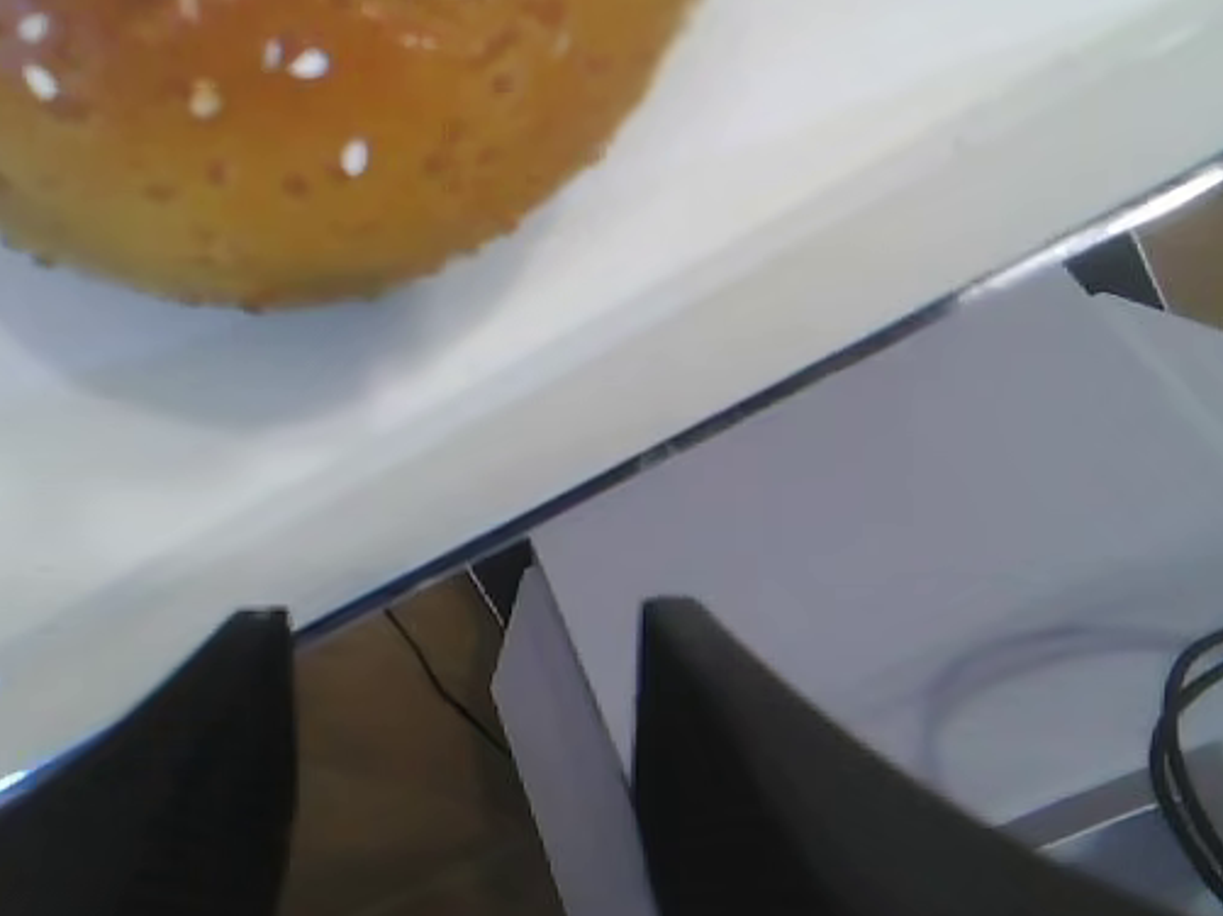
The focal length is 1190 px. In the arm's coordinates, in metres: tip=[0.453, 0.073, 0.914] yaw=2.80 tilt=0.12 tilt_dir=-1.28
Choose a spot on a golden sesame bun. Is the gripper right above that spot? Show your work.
Golden sesame bun: at (193, 115)
Where the gripper would land: (474, 584)
Error right in the image ≈ -0.020 m
Error up in the image ≈ 0.061 m
Image right, in the arm's axes = (cos(yaw), sin(yaw)) = (cos(2.80), sin(2.80)) = (-0.942, 0.335)
Image up, in the arm's axes = (-sin(yaw), cos(yaw)) = (-0.335, -0.942)
Move = error right × image right + error up × image up = -0.020 × (-0.942, 0.335) + 0.061 × (-0.335, -0.942) = (-0.002, -0.064) m
Target = tip + move = (0.453, 0.073) + (-0.002, -0.064) = (0.451, 0.009) m
Distance to move = √((-0.002)² + (-0.064)²) = 0.064 m
Lined up (within 0.02 m)? 0.064 ≥ 0.02, so no
